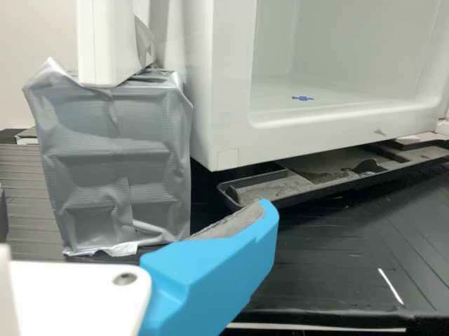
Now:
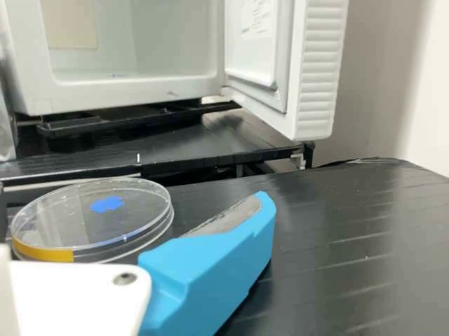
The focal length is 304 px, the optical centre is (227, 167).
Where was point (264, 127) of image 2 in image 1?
out of view
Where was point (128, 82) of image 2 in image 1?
[333, 119]
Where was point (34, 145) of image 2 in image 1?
[203, 204]
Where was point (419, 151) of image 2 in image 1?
out of view
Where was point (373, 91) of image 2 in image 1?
out of view
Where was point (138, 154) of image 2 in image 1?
[381, 267]
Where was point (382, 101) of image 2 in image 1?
out of view
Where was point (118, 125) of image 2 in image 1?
[325, 193]
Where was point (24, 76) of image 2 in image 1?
[216, 117]
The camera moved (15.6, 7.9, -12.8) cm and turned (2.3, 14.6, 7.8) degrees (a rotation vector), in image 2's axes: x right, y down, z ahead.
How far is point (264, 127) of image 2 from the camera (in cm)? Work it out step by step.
Same point in image 1: out of view, so can't triangulate
Estimated depth ≈ 45.3 cm
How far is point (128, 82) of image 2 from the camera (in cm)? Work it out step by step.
Same point in image 1: (333, 119)
Lens distortion: small
With the camera's turn undone = (333, 119) rotated by (-2.3, -14.6, -7.8) degrees = (245, 126)
Shift in x = 245 - 128 = 117 px
Pixels from centre = 245 - 227 = 18 px
Depth = (focal length * move right - pixels from centre * move ahead) / shift = (304 * 15.6 - 18 * (-12.8)) / 117 = (4742.4 - (-230.4)) / 117 = 4972.8 / 117 = 42.5 cm
